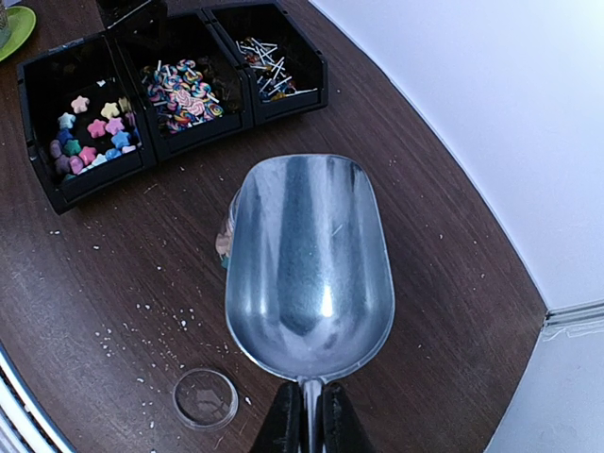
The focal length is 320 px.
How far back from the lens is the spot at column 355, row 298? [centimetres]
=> I'd estimate 12 centimetres.
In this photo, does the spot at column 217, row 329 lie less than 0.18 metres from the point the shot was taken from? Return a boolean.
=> False
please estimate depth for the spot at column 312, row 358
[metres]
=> Estimated at 0.10 metres.
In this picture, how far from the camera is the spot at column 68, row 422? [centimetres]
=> Depth: 21 centimetres.
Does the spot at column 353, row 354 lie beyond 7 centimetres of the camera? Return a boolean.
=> True
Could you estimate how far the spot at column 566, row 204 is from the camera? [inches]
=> It's about 17 inches away.
